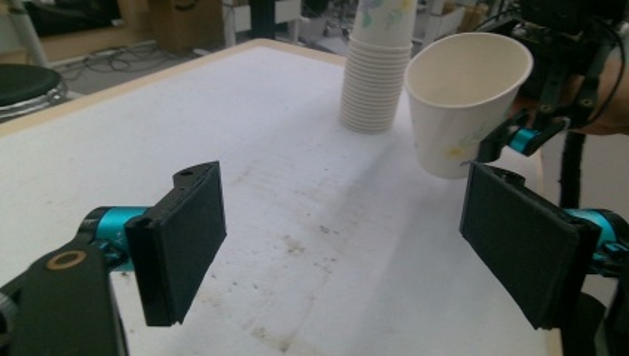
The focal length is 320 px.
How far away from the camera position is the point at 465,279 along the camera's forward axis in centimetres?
23.6

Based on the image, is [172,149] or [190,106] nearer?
[172,149]

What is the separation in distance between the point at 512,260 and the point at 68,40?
2776 mm

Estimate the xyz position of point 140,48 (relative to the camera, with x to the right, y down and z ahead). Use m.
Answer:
(-1.316, -0.978, 2.411)

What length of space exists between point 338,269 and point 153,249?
0.182 metres

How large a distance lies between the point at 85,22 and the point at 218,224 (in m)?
2.794

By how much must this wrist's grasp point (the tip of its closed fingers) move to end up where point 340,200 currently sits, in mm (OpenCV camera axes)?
(14, 14, 180)

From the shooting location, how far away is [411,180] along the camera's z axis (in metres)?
0.328

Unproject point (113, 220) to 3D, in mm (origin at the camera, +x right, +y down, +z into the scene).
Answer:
(-49, 10, 78)

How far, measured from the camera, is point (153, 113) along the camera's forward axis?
0.395 m

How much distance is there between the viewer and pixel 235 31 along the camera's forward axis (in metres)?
2.135

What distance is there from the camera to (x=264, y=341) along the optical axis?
18.9 centimetres

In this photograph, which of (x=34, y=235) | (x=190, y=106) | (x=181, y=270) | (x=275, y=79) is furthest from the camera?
(x=275, y=79)

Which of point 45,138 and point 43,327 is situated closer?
point 43,327

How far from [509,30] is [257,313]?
0.903 ft

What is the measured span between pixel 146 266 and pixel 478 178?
9.2 cm

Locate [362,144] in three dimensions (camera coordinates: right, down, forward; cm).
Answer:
(5.6, -3.9, 37.6)

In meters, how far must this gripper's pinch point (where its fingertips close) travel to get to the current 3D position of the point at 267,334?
0.123

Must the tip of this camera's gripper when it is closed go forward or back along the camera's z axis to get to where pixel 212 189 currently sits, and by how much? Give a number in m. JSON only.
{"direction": "back", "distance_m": 0.020}

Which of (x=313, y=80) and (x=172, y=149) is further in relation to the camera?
(x=313, y=80)

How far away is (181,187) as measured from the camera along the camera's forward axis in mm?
85

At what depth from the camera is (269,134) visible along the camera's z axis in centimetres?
37.7

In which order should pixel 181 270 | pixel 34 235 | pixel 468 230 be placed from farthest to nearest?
1. pixel 34 235
2. pixel 468 230
3. pixel 181 270

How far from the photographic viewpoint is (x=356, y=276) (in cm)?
23.1

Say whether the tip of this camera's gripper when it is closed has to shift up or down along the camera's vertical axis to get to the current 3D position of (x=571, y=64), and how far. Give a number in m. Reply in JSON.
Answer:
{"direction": "up", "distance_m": 0.085}

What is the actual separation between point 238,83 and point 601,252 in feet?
1.582

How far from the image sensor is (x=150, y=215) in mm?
71
